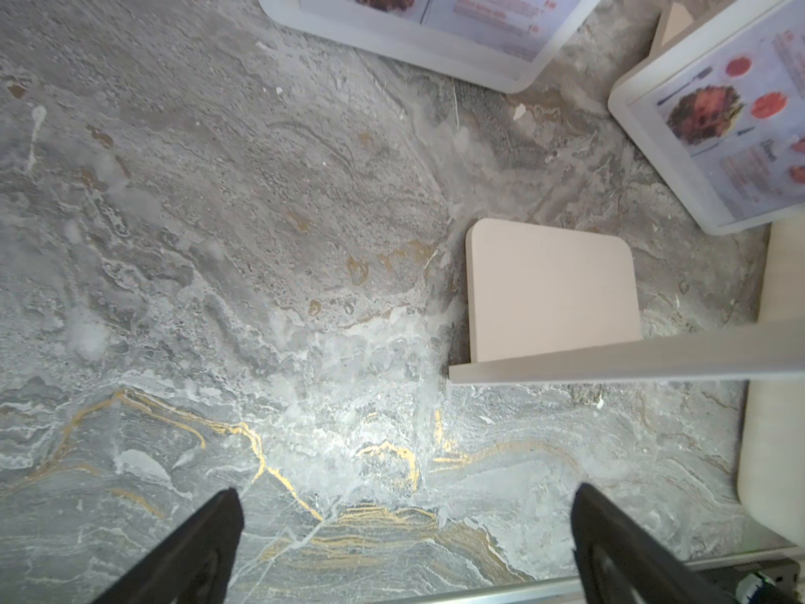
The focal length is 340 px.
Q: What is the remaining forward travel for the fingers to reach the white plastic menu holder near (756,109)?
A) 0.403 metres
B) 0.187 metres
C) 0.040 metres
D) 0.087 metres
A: B
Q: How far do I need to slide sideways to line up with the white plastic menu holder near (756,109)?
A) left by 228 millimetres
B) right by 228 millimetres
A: B
